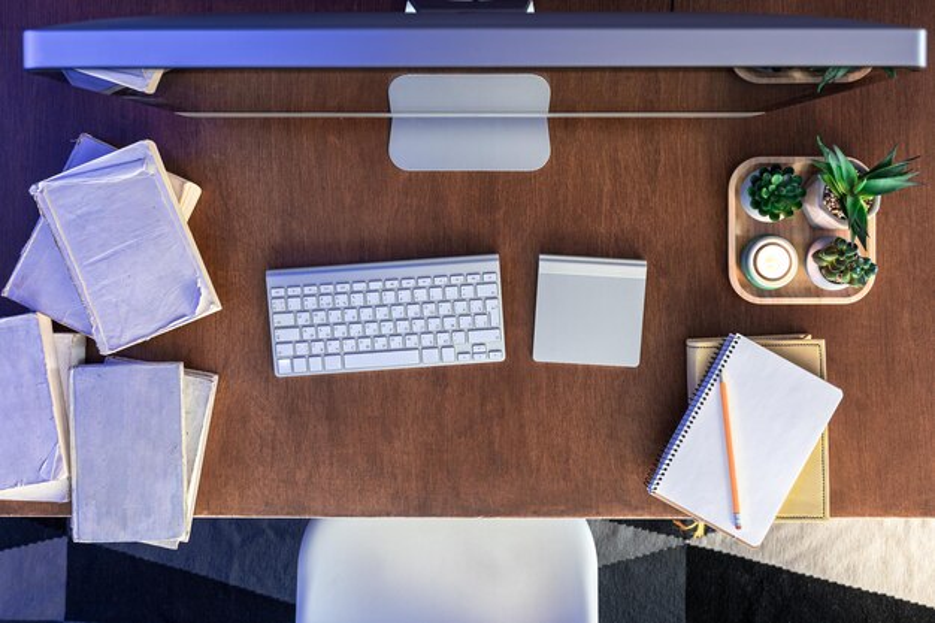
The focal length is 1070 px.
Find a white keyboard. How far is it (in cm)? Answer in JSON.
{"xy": [386, 315], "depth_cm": 124.8}
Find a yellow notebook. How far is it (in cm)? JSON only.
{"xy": [817, 462], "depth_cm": 121.2}
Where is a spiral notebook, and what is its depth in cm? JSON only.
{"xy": [758, 439], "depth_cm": 120.2}
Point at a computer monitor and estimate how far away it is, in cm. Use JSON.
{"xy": [472, 67], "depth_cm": 96.5}
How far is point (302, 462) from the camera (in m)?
1.25
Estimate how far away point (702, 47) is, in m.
0.93
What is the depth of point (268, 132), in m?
1.27
